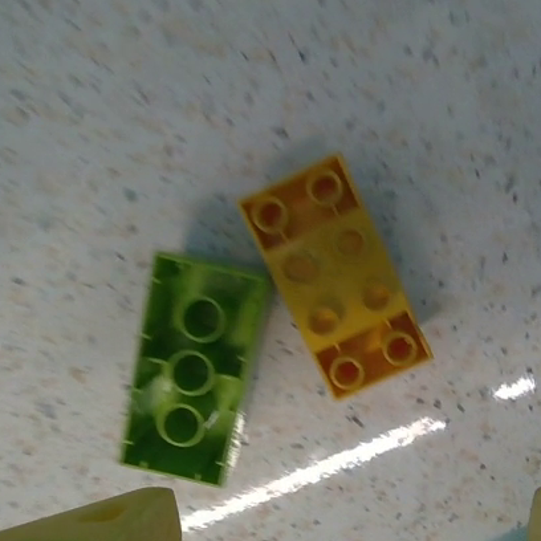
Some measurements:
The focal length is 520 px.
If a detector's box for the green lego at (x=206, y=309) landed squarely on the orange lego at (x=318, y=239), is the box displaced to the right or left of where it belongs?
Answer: right
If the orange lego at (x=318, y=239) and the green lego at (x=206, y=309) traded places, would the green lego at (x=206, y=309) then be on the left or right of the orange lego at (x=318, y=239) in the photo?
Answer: right
